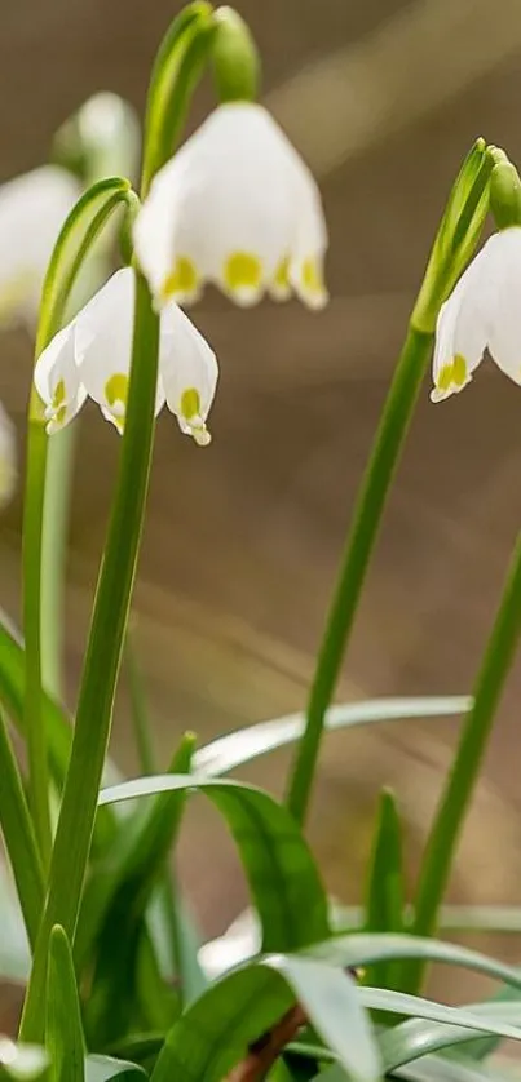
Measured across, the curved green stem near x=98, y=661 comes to 0.4 centimeters.
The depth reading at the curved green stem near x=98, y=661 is 24.7 centimeters.
